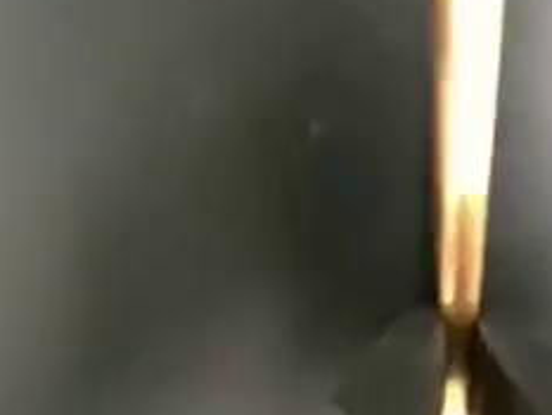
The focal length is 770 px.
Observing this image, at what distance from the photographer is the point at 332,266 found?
0.336 ft

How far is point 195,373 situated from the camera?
0.352ft

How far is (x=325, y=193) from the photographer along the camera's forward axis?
0.101 meters

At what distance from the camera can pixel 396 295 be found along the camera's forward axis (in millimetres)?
102

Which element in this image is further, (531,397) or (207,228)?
(207,228)

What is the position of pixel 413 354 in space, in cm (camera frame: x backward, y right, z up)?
(-8.3, 1.5, -1.6)

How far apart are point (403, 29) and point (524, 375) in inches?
1.81

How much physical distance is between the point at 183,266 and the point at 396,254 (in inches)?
1.12

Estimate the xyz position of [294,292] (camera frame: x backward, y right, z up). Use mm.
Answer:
(-104, 3, -11)

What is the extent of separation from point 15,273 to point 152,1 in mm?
41

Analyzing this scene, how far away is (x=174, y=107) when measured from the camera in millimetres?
102

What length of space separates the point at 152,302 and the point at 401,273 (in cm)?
3.4

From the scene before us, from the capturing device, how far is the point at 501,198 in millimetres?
98

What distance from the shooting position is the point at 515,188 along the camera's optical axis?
98 millimetres

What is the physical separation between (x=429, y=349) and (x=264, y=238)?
0.029 m

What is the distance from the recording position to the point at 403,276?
0.333 ft

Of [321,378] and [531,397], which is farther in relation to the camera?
[321,378]

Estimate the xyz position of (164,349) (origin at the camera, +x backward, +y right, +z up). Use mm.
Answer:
(-107, -15, -19)

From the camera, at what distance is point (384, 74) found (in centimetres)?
9.8

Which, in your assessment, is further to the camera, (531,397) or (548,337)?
(548,337)
